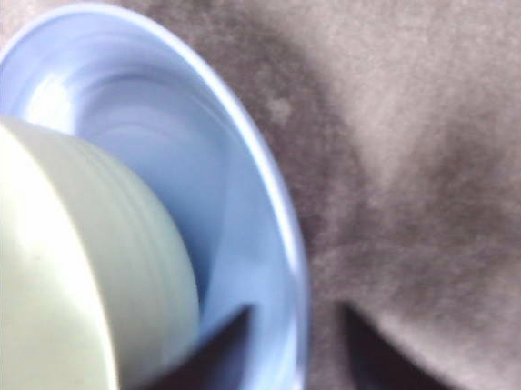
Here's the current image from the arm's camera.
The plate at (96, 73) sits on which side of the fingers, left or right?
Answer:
Left, no doubt.
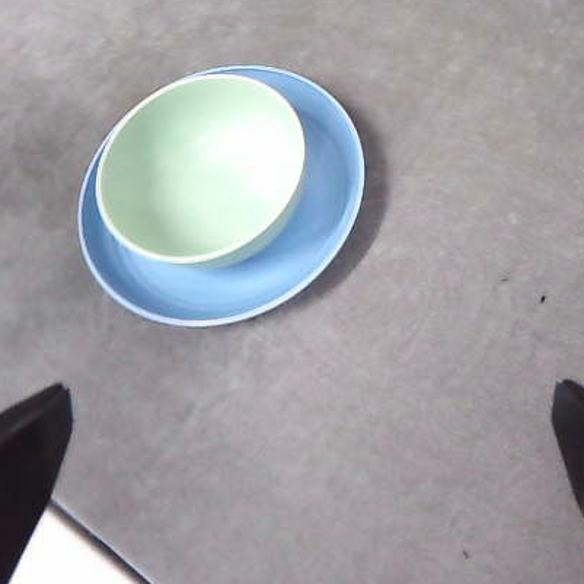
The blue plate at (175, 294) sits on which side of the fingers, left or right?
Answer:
Left, no doubt.
